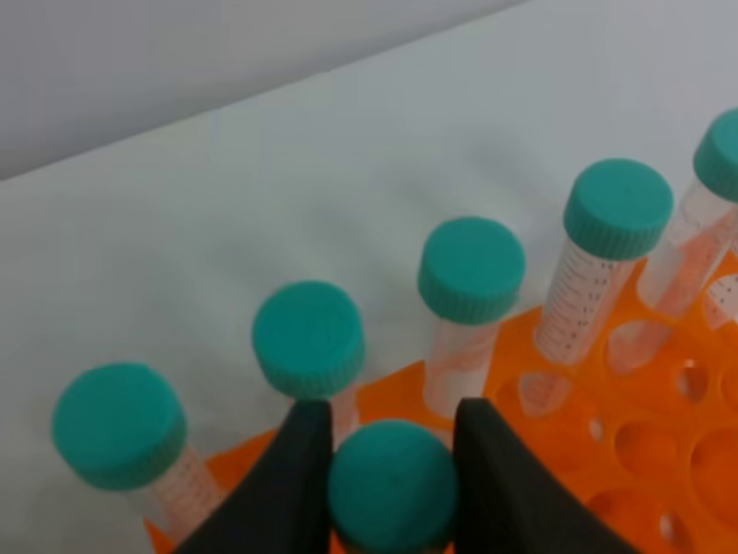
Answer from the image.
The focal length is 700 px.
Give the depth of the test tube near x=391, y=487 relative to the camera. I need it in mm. 103
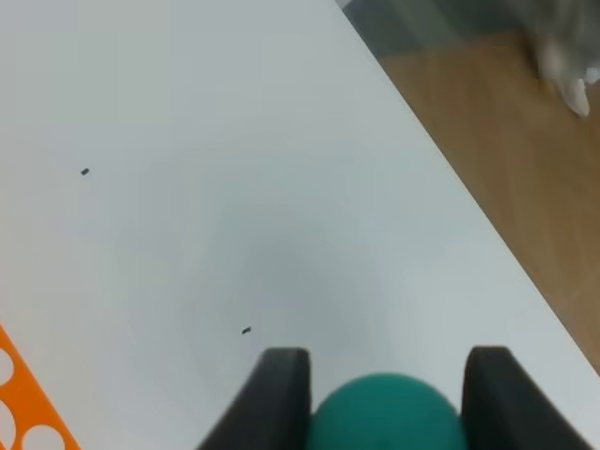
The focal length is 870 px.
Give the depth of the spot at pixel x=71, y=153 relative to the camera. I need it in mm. 381
